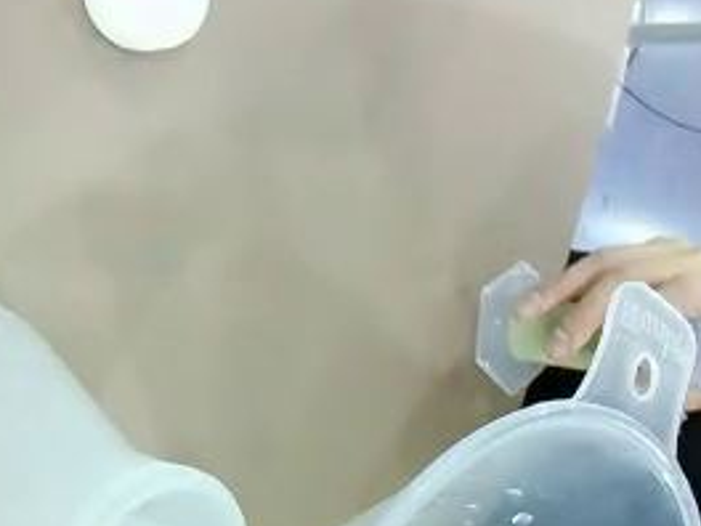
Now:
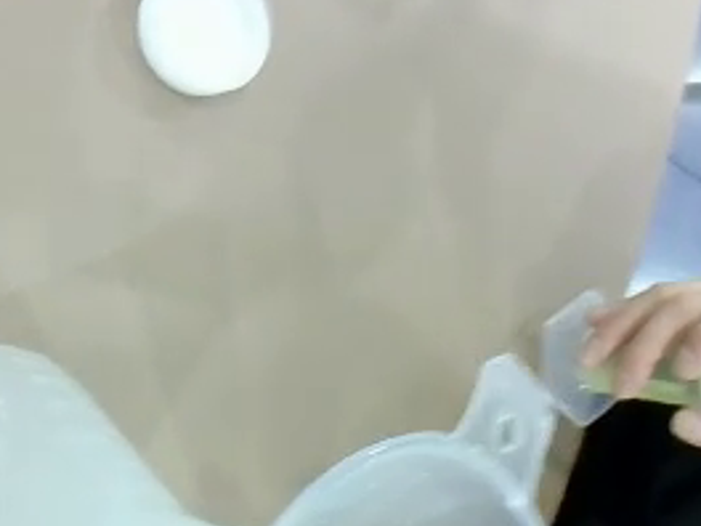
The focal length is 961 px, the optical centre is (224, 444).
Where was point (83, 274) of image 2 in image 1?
[35, 228]
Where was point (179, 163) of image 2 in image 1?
[125, 119]
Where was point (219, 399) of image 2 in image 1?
[168, 343]
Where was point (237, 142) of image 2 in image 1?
[181, 97]
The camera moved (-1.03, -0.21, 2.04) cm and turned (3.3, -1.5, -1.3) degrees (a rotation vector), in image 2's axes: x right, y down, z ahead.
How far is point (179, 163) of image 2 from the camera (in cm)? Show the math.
Match in image 1: (125, 119)
Lens distortion: too large to triangulate
Estimated depth ≈ 36.4 cm
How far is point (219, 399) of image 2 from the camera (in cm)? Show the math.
Match in image 1: (168, 343)
Lens distortion: small
Corrected for the turn = (168, 343) rotated by (-3.3, 1.5, 1.3) degrees = (195, 398)
Disparity in x = 195 − 219 = -24 px
Pixels from centre = 195 − 224 = -29 px
Depth = (focal length × move right − pixels from centre × move ahead) / disparity = (961 × (-1.03) − (-29) × 2.04) / (-24) = (-989.83 − (-59.16)) / (-24) = -930.67 / (-24) = 38.8 cm
